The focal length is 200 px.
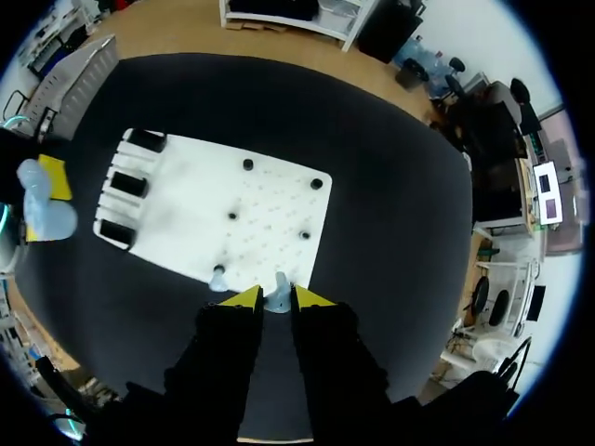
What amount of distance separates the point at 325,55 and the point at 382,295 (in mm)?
1686

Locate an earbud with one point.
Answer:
(277,301)

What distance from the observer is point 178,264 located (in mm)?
197

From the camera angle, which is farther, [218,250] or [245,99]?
[245,99]

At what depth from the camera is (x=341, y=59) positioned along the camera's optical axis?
3.836ft

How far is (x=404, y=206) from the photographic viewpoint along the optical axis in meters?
0.254

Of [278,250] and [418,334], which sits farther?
[418,334]

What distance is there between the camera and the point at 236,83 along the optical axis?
233 millimetres

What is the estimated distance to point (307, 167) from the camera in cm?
23.5

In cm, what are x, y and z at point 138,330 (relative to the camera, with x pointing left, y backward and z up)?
(20.1, -18.0, -15.6)

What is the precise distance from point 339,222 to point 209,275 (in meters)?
0.165

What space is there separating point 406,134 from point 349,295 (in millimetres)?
278

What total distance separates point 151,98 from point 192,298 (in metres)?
0.297

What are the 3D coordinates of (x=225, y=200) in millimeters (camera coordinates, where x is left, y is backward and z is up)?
(66, -212, 19)

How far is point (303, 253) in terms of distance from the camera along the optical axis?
220 mm

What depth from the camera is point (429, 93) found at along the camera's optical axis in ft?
4.230

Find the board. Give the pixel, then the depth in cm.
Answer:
(233, 209), 21.2 cm

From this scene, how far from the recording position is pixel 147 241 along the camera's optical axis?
0.631 feet

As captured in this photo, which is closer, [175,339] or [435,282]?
[175,339]
